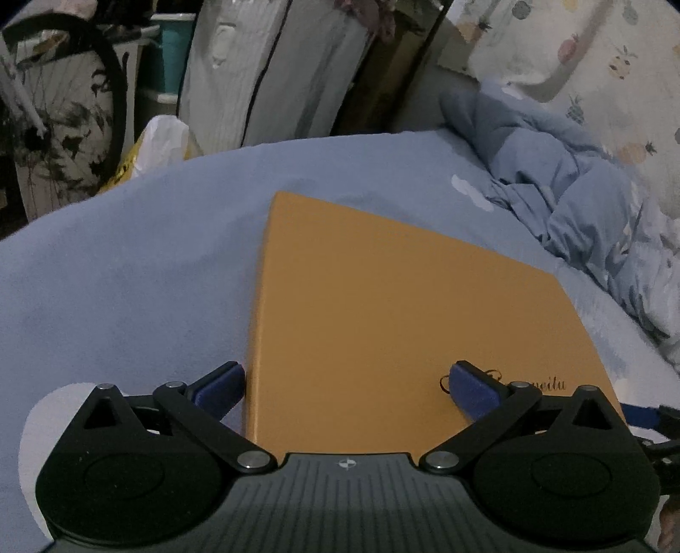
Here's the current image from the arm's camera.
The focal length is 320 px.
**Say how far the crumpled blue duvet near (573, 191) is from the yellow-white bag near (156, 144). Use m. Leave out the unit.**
1.016

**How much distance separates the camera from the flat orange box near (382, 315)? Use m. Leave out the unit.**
0.158

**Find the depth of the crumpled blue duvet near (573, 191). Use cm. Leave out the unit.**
52.6

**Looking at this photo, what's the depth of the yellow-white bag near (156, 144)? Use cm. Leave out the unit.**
68.3

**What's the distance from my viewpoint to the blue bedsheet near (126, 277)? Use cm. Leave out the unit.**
19.3

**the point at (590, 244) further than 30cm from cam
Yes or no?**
yes

